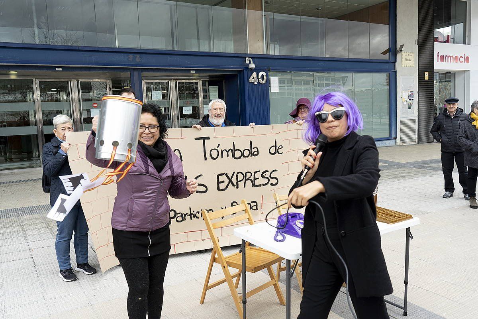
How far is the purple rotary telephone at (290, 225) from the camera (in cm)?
293.8
